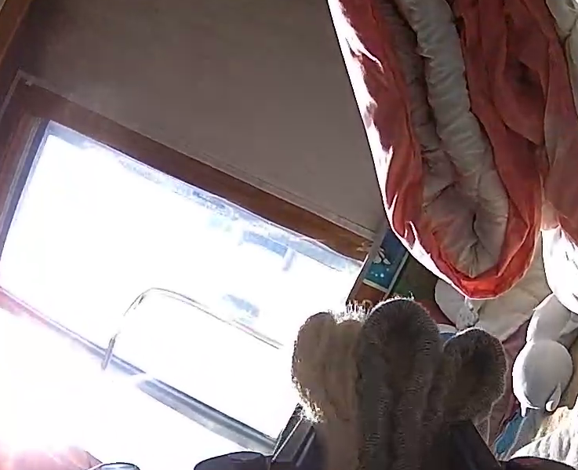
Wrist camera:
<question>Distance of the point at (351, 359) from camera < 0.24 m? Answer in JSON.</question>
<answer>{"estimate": true}</answer>
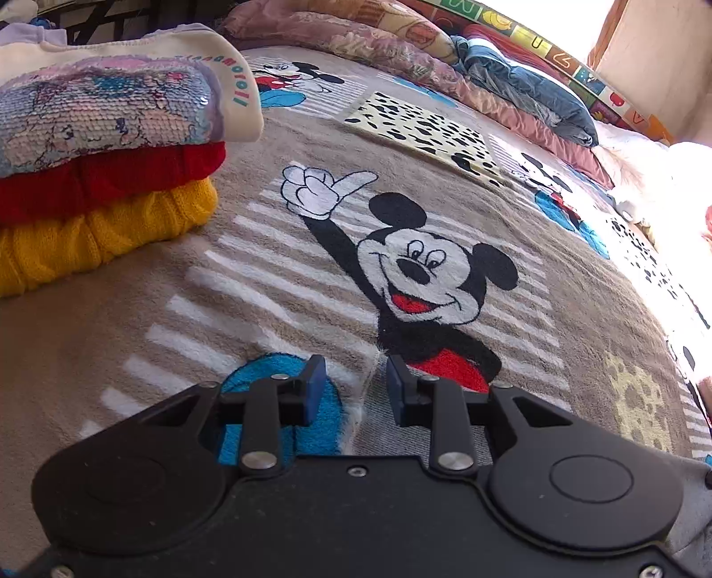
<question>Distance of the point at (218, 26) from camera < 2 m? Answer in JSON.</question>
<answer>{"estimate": true}</answer>
